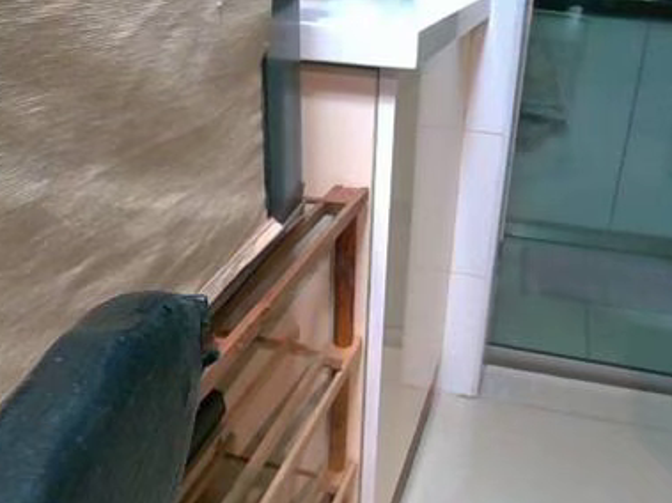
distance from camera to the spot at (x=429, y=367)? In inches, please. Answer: Depth: 44.8 in.
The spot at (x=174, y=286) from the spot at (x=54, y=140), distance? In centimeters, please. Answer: They're about 12.9 cm apart.
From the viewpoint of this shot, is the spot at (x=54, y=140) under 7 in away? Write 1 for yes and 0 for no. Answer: 0
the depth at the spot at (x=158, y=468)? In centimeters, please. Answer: Roughly 8.4 cm from the viewpoint.
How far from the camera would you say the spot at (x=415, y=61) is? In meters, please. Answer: I'd estimate 0.660 m.
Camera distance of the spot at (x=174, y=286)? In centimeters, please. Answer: It's 41.2 cm away.
